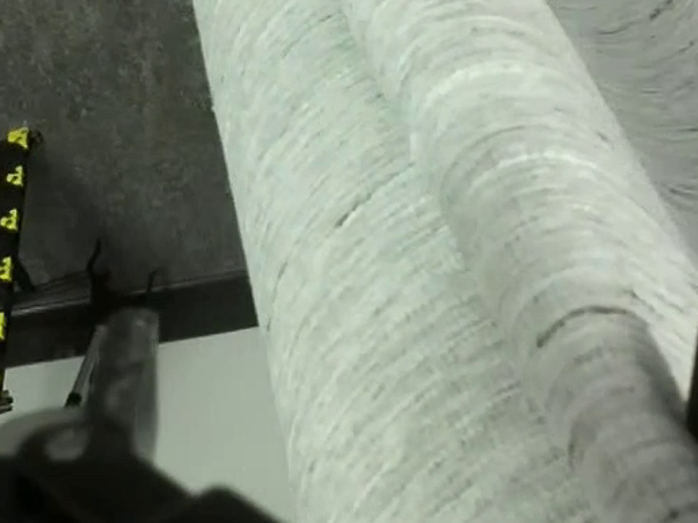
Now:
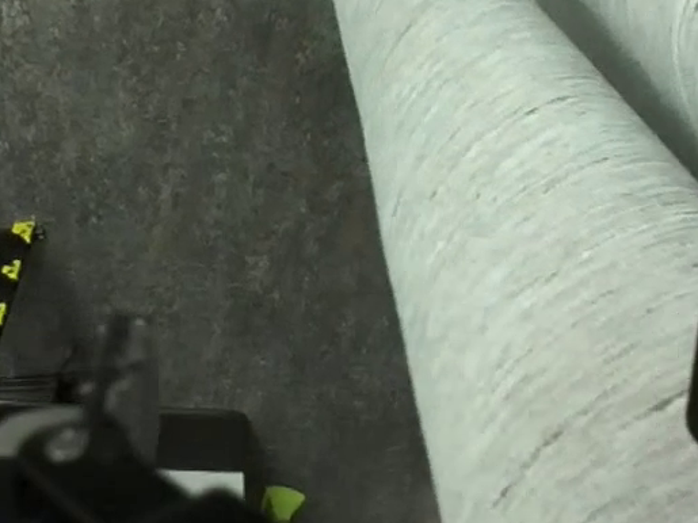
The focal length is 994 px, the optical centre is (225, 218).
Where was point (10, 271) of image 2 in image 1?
[14, 178]
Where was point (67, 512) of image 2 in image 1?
on the gripper
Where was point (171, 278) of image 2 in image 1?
[173, 151]
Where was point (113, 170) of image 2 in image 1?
[89, 57]
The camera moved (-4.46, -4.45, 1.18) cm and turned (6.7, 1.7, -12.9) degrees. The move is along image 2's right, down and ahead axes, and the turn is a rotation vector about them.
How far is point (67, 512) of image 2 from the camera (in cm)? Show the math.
Same point in image 1: it moves with the camera, so can't triangulate
Estimated depth ≈ 10.5 cm
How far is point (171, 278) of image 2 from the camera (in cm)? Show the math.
Same point in image 1: (173, 151)
Lens distortion: small
With the camera's turn undone = (173, 151) rotated by (-6.7, -1.7, 12.9) degrees = (147, 253)
Disparity in y = 253 − 278 = -25 px
Pixels from centre = 253 − 218 = 35 px
Depth = (focal length × move down − pixels from centre × move ahead) / disparity = (994 × (-4.45) − 35 × 1.18) / (-25) = (-4423.3 − 41.3) / (-25) = -4464.6 / (-25) = 178.6 cm
